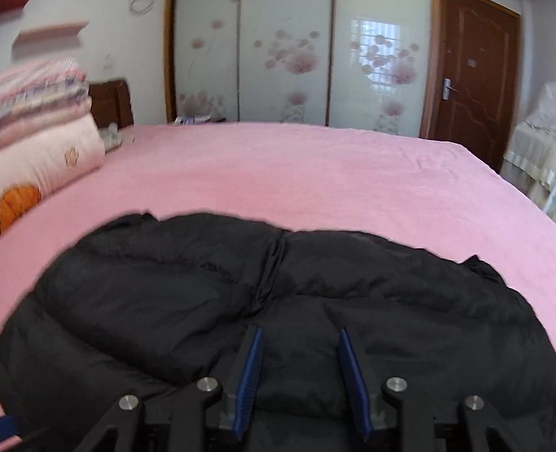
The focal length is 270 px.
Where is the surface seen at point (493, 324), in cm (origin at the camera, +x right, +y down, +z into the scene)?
(14.5, 6.2, 13.0)

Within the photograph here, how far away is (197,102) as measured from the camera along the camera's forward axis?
6.914 feet

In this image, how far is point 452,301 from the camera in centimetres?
14.8

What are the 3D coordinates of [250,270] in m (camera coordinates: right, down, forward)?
(-0.017, 0.028, 0.168)

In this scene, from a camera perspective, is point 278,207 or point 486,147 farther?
point 486,147

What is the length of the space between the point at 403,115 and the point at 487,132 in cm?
118.1

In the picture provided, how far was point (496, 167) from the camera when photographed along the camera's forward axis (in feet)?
6.799

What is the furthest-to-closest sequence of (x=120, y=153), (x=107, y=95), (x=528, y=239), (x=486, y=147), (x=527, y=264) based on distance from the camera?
(x=486, y=147) > (x=107, y=95) > (x=120, y=153) > (x=528, y=239) > (x=527, y=264)

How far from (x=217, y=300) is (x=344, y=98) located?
1.967 meters

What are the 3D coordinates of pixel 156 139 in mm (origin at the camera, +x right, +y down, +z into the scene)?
(-609, -442, 1205)

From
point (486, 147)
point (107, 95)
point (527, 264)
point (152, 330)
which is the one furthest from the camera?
point (486, 147)

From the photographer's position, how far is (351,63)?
1.626 m

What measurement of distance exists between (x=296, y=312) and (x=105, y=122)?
1.821 m

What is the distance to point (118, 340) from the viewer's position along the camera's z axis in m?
0.120

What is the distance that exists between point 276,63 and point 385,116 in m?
0.896

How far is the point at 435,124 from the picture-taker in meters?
2.143

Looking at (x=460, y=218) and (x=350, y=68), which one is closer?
(x=460, y=218)

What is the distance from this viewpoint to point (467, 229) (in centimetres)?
38.8

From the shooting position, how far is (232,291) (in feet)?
0.497

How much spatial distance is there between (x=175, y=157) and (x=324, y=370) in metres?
0.893

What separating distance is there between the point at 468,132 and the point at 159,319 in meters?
2.878

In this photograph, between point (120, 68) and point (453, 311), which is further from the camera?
point (120, 68)

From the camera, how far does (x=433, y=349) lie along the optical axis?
0.115 metres
